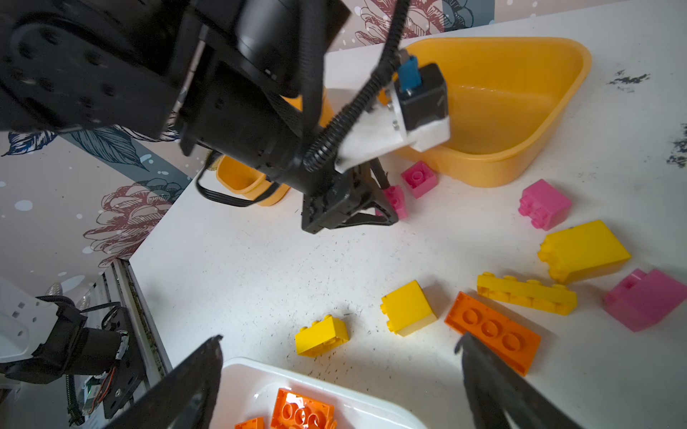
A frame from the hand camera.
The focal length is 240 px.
Question: In a 180-degree rotated copy of this photo, is the gripper to the left of the orange plastic brick seen at [509, 338]?
(a) yes
(b) no
Answer: b

Question: To approach the orange plastic brick seen at [509, 338] from its side facing away from the gripper, should you come in from the right or left, in the camera's view?
(a) right
(b) left
Answer: a

